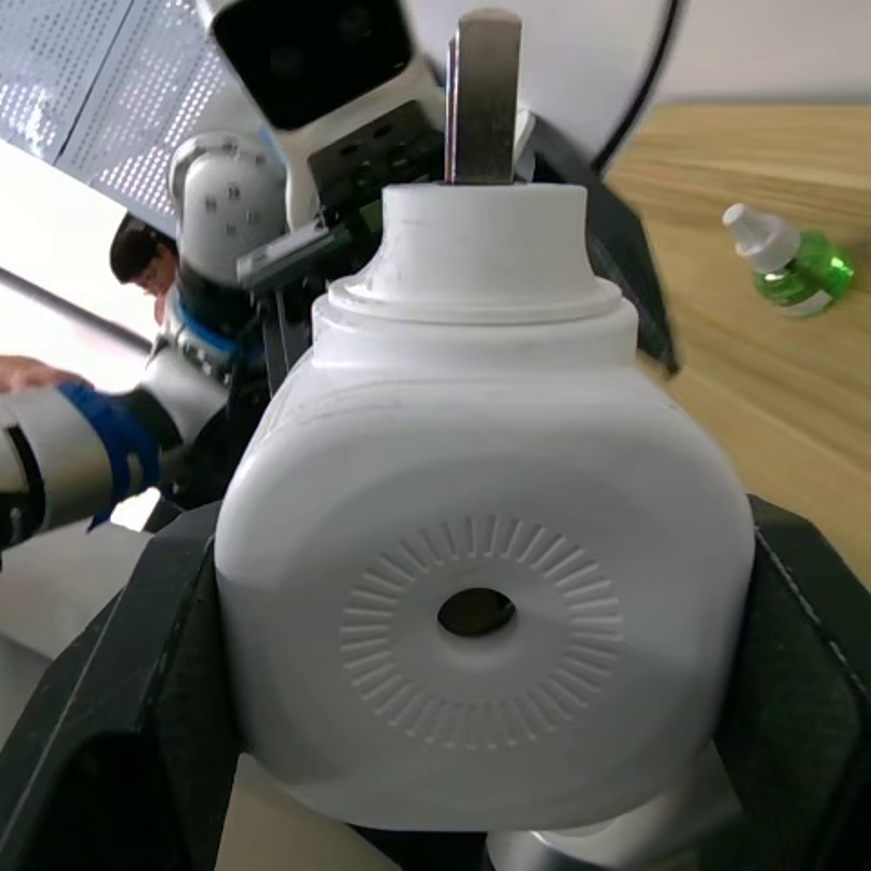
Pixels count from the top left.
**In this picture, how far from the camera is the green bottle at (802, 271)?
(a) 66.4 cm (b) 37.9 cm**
b

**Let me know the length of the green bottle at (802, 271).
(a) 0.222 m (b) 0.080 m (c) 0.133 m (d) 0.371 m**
b

